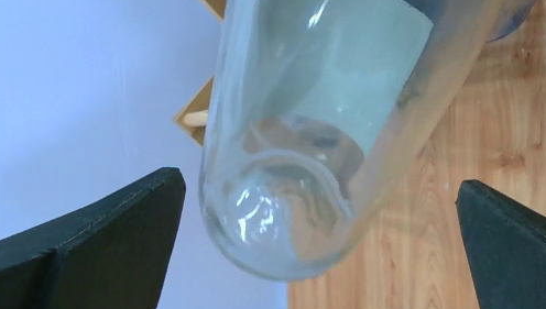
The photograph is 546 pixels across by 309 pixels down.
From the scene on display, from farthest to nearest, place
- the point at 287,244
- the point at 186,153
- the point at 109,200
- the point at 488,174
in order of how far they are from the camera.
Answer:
the point at 186,153
the point at 488,174
the point at 287,244
the point at 109,200

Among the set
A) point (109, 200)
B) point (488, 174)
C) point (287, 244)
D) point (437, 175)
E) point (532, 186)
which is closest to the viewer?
point (109, 200)

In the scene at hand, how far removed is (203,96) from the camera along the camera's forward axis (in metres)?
0.44

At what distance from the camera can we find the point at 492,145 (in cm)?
41.1

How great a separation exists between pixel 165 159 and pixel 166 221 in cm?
58.9

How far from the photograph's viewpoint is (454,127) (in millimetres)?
450

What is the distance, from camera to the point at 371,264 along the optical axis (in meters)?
0.59

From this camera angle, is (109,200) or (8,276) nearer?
(8,276)

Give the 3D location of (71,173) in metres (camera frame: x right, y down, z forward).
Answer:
(-0.267, 0.024, 0.664)

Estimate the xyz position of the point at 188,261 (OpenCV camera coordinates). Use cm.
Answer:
(-12.6, 16.2, 75.3)

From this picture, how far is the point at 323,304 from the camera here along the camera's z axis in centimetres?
70.8

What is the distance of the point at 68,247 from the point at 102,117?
61.6 cm

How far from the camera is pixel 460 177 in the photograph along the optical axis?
44.9cm

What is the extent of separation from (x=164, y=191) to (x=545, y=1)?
0.35 m

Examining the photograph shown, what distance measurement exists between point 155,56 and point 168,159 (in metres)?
0.15

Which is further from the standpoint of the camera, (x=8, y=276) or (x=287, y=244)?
(x=287, y=244)

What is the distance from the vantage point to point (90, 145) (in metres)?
0.67

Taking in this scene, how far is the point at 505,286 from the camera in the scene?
0.11 m

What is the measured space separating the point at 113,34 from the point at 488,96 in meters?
0.49

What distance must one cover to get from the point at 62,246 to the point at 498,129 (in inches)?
15.57

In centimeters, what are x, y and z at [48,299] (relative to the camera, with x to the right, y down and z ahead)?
(-3.7, 2.4, 8.4)

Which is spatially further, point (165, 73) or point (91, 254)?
point (165, 73)

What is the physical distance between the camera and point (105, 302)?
0.344 feet
